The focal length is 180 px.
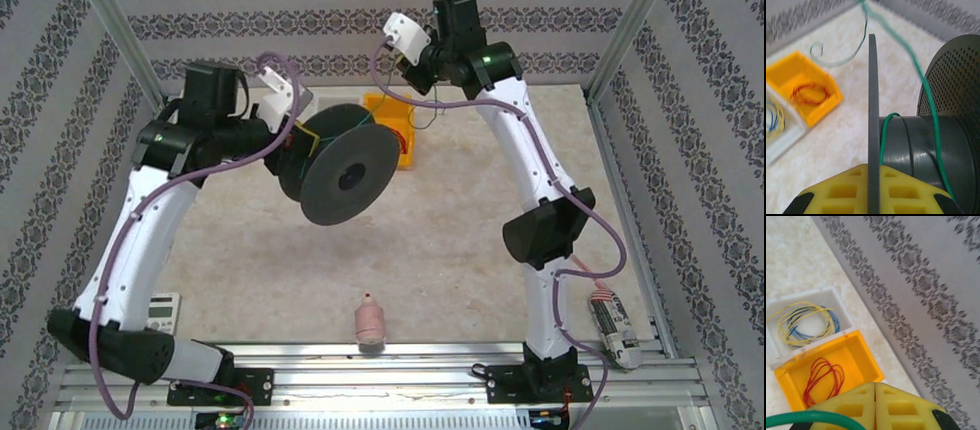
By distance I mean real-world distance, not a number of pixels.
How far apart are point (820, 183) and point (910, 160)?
6.1cm

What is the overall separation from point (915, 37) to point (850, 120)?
44.1 centimetres

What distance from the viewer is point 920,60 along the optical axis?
643 millimetres

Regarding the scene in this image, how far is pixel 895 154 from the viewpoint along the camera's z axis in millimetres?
112

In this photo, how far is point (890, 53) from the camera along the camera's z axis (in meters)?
0.644

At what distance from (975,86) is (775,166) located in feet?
1.438

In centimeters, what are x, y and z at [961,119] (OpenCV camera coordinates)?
(6.4, 0.9, 12.9)

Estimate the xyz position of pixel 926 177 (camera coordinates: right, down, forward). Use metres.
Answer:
(0.032, 0.043, 0.108)

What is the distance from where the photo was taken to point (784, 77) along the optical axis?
0.501m

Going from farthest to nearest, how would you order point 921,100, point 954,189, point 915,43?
point 915,43 > point 921,100 > point 954,189

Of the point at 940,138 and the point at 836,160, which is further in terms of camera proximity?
the point at 836,160

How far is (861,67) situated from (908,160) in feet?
1.676

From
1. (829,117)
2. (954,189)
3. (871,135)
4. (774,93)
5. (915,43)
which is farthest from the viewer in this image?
(915,43)

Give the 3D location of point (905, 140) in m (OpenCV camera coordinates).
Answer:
(0.022, 0.023, 0.121)

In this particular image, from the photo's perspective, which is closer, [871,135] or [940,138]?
[871,135]

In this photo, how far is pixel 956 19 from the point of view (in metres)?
0.689

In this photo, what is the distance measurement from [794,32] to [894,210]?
2.170ft

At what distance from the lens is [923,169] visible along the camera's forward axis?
4.36 inches

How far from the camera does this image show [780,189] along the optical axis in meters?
0.385

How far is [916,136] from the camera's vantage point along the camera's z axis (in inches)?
4.83

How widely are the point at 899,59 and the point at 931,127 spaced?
0.538 metres

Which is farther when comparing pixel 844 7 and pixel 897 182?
pixel 844 7

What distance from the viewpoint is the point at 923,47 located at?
0.684 meters
